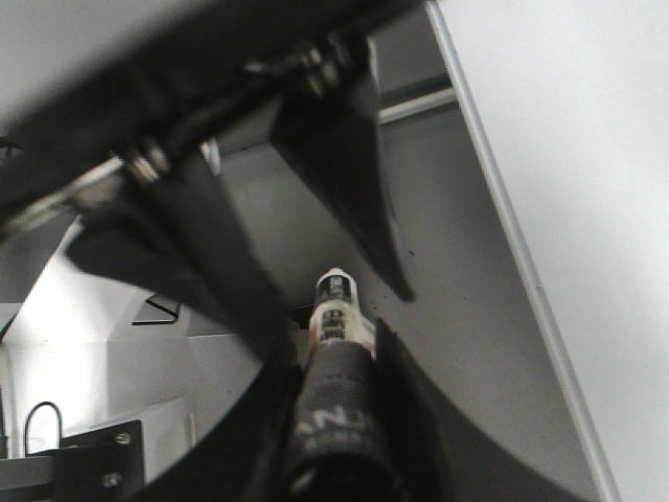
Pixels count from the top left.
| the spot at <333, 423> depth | 7.8cm |
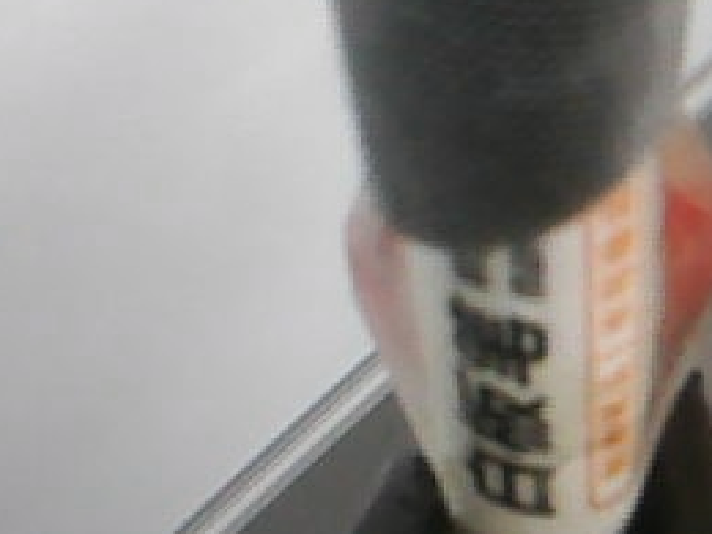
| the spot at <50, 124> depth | 26.4cm |
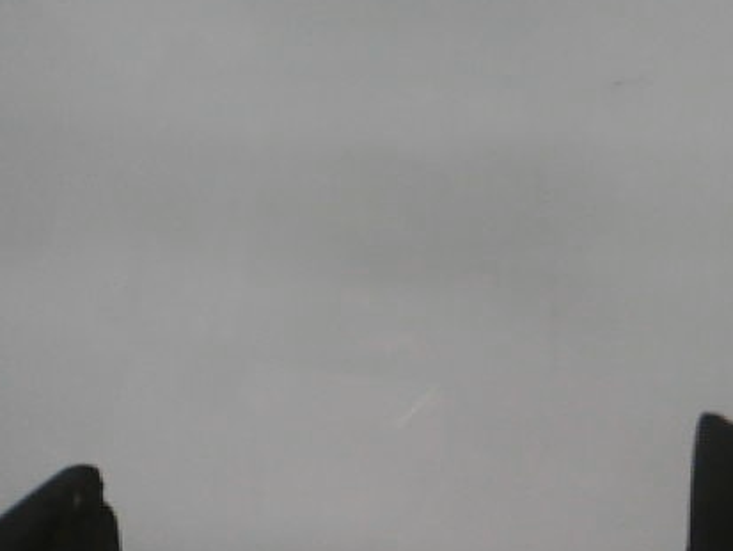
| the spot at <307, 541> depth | 41.6cm |
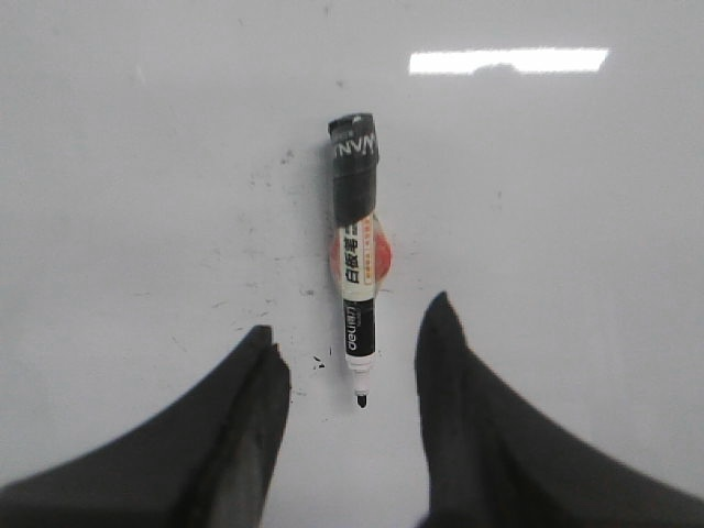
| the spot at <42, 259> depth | 27.6cm |
